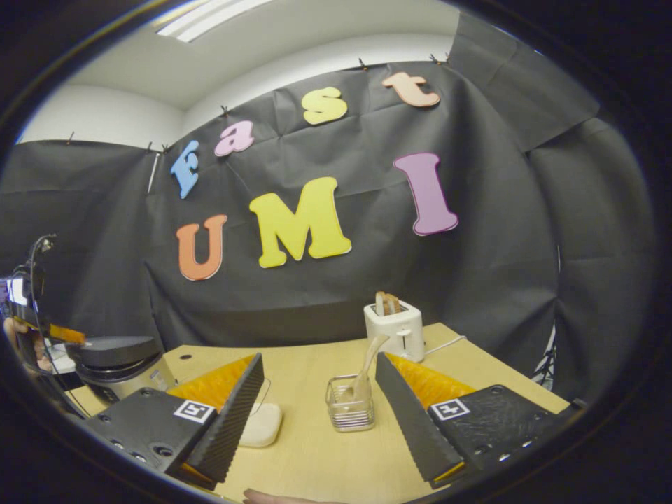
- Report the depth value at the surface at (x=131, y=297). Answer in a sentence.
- The camera is 85.1 centimeters from the surface at (x=131, y=297).
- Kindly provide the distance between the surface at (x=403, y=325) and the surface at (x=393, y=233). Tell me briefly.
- About 35.0 centimeters.
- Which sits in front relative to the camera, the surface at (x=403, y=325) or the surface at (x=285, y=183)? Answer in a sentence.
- The surface at (x=403, y=325) is closer.
